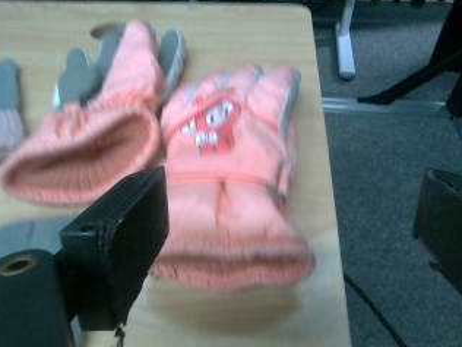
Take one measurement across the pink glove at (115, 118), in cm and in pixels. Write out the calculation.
Real size ≈ 12.6 cm
Edges: (42, 201), (160, 69)
Size in pixels = √((160 - 42)² + (201 - 69)²) = 177 px
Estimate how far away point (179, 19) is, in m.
0.411
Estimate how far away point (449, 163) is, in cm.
105.3
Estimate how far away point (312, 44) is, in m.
0.365
